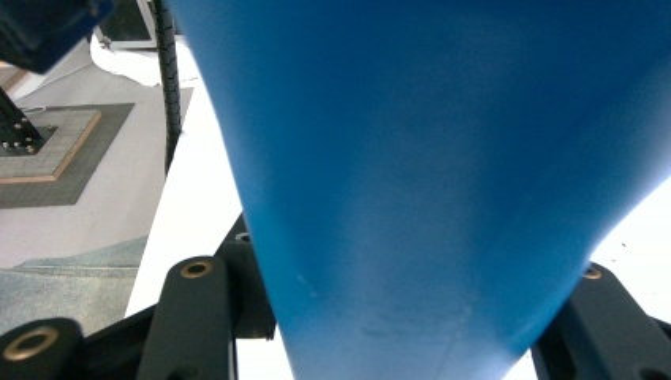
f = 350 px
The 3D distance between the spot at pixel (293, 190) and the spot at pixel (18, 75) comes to 250 centimetres.
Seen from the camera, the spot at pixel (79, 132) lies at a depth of 144 centimetres.
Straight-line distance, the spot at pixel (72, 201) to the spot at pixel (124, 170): 20 centimetres.
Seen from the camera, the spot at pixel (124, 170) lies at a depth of 129 centimetres.
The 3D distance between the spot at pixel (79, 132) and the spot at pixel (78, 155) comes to 16 centimetres.
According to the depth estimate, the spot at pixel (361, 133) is 4 centimetres from the camera.
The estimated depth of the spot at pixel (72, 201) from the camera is 118 centimetres.
